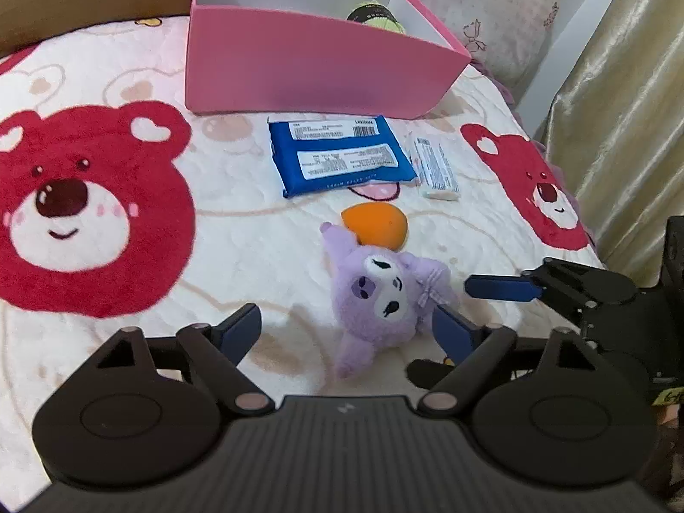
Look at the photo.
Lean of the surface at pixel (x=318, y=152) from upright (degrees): 86
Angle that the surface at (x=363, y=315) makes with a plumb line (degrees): 68
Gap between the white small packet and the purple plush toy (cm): 9
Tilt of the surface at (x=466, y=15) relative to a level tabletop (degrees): 73
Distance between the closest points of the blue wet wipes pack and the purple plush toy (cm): 4
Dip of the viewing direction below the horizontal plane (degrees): 58
